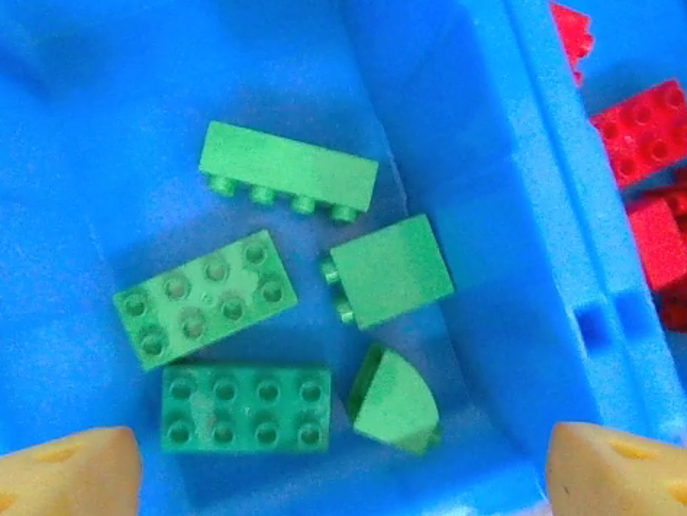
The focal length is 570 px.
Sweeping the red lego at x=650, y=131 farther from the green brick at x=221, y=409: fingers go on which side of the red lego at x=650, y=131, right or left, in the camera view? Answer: Left.
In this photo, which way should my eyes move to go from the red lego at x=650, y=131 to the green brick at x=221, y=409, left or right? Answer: Left.
